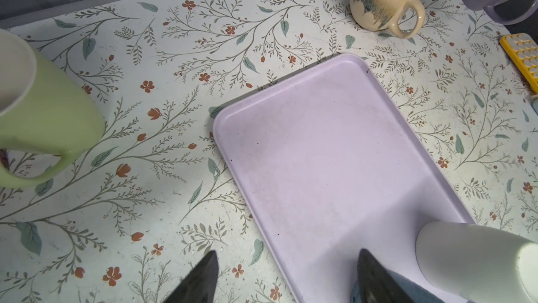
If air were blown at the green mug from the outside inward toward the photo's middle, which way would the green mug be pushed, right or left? right
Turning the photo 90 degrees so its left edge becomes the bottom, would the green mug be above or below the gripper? below
